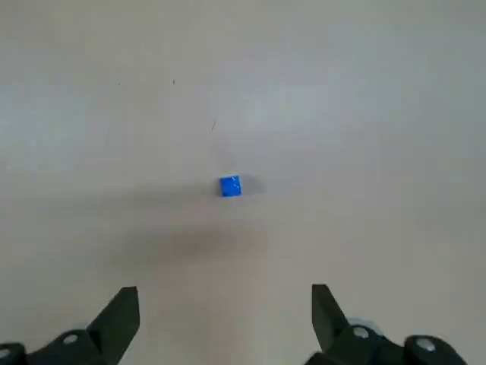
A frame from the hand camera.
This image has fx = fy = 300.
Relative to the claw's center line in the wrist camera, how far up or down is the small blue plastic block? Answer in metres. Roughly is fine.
up by 0.02
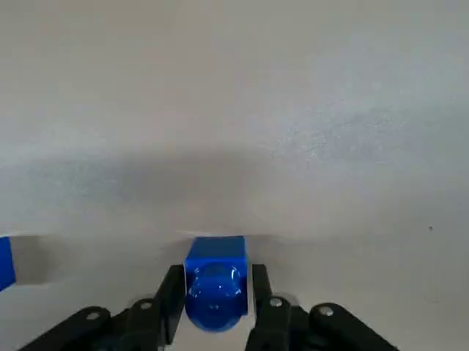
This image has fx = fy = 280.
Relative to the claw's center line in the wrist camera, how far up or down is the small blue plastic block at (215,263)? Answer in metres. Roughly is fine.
up by 0.01
